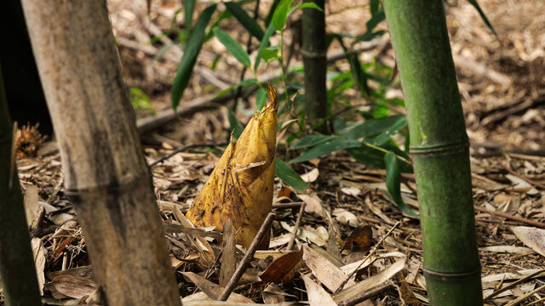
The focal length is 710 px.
- the bamboo ring node located at (438, 149) size along longest axis: 3 inches
- the twig located at (247, 257) camera depth: 34 inches
